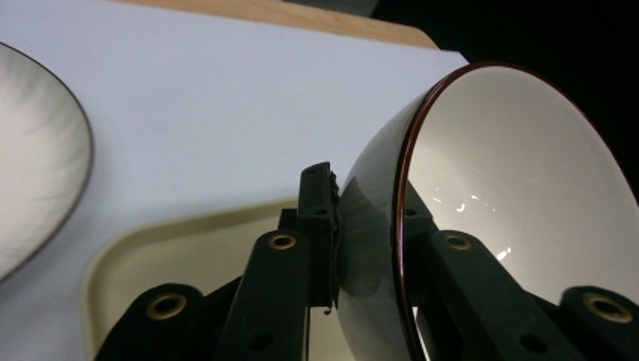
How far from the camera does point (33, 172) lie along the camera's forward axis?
172mm

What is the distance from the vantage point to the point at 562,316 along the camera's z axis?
2.36 inches

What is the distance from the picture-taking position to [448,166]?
0.556 ft

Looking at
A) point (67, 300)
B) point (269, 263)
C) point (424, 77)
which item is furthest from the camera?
point (424, 77)

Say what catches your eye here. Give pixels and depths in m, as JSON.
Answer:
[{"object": "bowl", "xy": [514, 203], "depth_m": 0.171}]

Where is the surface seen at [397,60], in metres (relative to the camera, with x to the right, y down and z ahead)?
(0.113, -0.170, 0.464)

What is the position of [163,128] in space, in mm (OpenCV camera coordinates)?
(-110, -37, 232)

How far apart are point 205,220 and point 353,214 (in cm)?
12.9

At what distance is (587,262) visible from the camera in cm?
15.4

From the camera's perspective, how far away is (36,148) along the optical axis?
0.18 metres

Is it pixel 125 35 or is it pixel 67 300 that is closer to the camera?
pixel 67 300

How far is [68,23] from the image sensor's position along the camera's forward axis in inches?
9.90

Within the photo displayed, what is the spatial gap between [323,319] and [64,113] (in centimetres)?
19.2

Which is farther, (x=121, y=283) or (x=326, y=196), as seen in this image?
(x=121, y=283)

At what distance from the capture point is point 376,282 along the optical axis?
0.250 feet

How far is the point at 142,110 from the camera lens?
0.764 feet

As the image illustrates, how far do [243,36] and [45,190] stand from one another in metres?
0.24

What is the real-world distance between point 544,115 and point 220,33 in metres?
0.29
